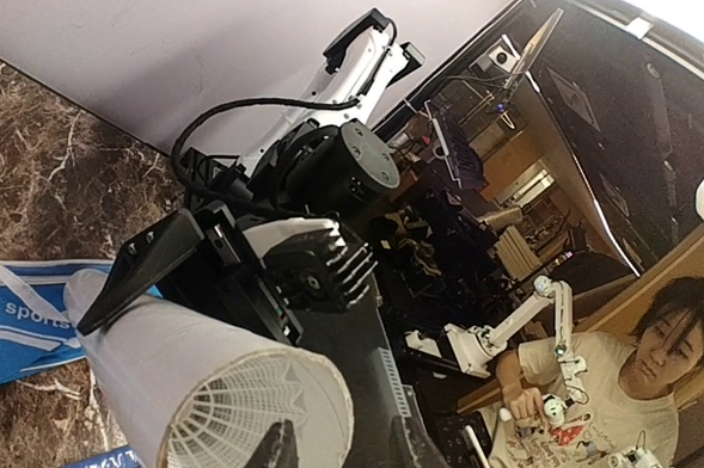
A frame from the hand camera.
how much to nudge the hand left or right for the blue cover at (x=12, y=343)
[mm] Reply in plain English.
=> Lining my fingers up with the blue cover at (x=12, y=343) takes a sideways move of 322 mm to the left.
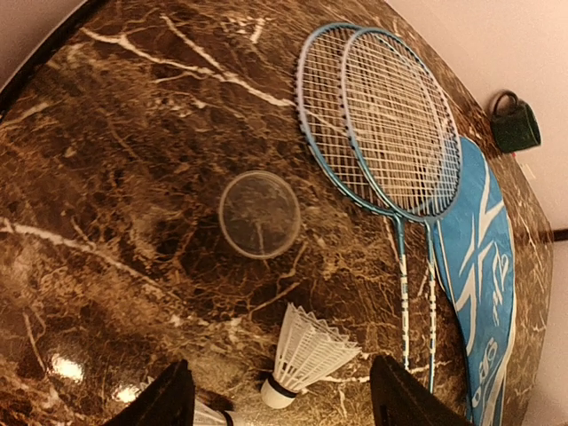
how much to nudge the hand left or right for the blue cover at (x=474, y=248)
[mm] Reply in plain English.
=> Lining my fingers up with the blue cover at (x=474, y=248) takes a sideways move of 267 mm to the right.
